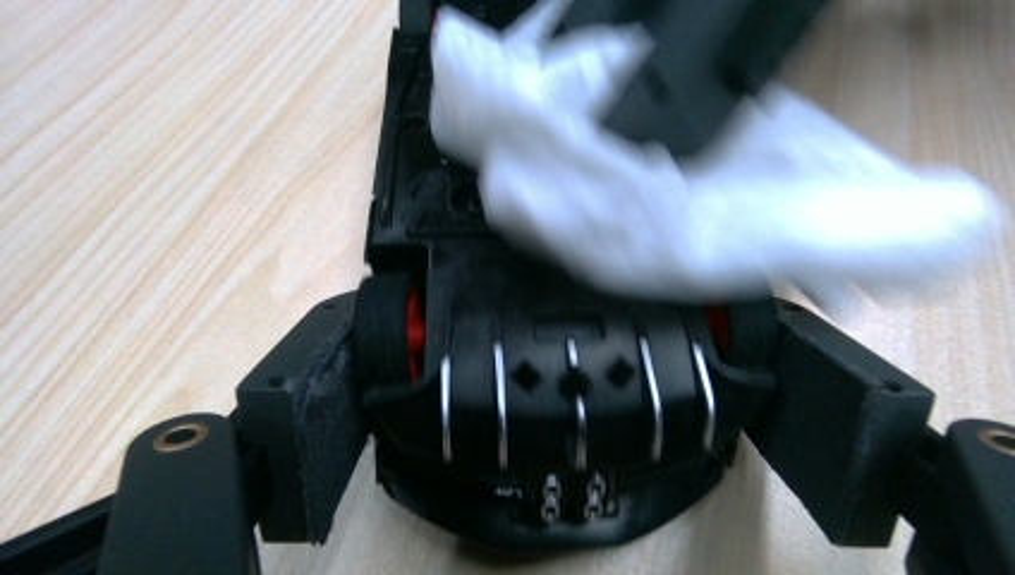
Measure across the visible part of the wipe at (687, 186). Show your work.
Physical span ≈ 6.8 cm
Endpoints: (434, 77), (896, 277)
Span in pixels = √((896 - 434)² + (277 - 77)²) = 503 px
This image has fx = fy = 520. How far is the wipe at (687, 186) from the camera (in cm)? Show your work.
Depth = focal length × physical span / span in pixels = 520 × 6.8 / 503 = 7.0 cm
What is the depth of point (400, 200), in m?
0.09
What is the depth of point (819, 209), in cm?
6.9
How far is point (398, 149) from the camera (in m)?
0.09
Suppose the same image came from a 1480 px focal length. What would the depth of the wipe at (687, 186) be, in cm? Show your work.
Depth = focal length × physical span / span in pixels = 1480 × 6.8 / 503 = 20.0 cm
